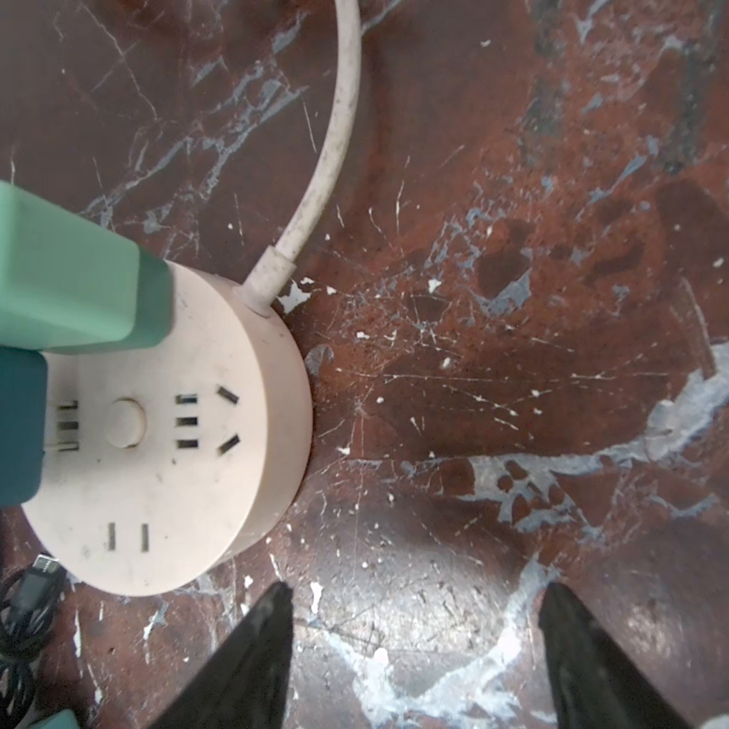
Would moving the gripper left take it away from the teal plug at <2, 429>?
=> no
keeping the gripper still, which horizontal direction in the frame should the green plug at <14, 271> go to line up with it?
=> right
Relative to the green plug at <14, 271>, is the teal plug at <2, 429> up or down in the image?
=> down
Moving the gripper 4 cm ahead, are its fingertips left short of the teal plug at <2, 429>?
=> no
